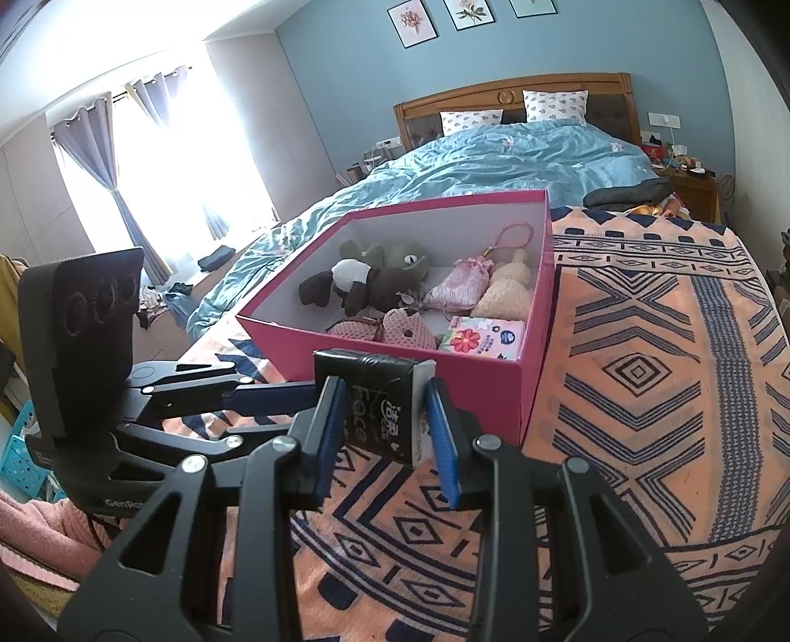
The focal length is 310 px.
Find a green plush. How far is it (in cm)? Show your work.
Position in the image: (410, 257)
Endpoints: (343, 241), (429, 264)
Span in pixels = √((429 - 343)² + (264 - 241)²) = 89 px
True span ≈ 11.5 cm
Depth = focal length · true span / span in pixels = 310 · 11.5 / 89 = 40.1 cm
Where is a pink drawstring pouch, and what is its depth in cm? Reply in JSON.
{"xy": [462, 288], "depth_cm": 31.0}
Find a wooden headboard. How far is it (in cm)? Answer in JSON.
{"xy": [610, 116], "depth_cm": 111.1}
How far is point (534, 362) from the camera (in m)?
0.186
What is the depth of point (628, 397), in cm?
18.0
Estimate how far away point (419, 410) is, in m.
0.117
